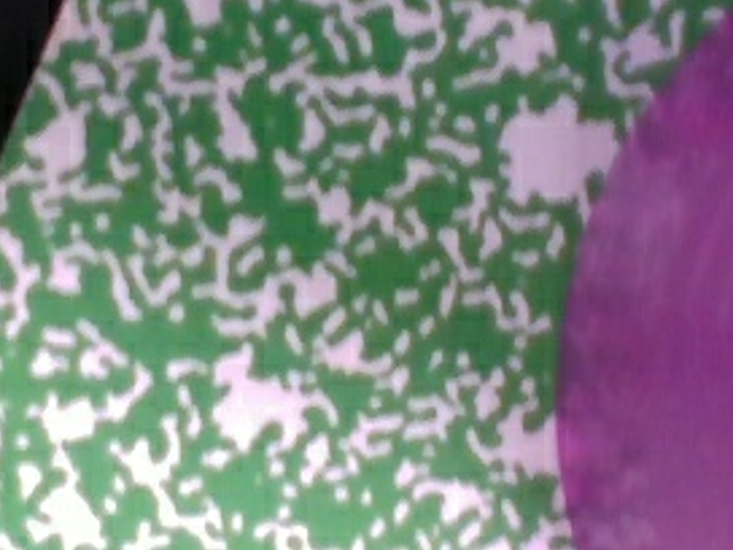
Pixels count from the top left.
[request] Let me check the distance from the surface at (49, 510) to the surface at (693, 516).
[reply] about 7.3 cm
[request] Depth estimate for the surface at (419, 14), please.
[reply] about 18.7 cm
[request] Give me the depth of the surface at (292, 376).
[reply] about 18.8 cm
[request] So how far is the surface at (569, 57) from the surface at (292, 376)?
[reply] about 4.8 cm
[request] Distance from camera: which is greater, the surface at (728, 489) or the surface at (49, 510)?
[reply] the surface at (49, 510)
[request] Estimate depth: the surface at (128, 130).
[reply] about 18.6 cm
